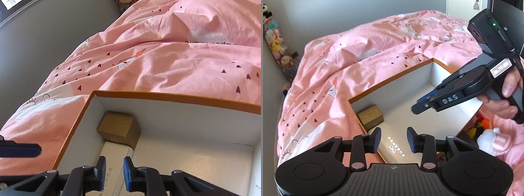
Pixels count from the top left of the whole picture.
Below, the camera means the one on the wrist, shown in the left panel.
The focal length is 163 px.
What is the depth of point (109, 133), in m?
0.29
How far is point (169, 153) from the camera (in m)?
0.28
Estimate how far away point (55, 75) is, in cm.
50.4
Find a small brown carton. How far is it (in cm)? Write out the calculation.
Position in the image: (119, 129)
Edge pixels: (99, 122), (140, 134)
Size in pixels = √((140 - 99)² + (134 - 122)²) = 43 px
True size ≈ 8.2 cm
Distance = focal length × true size / size in pixels = 163 × 8.2 / 43 = 31.1 cm
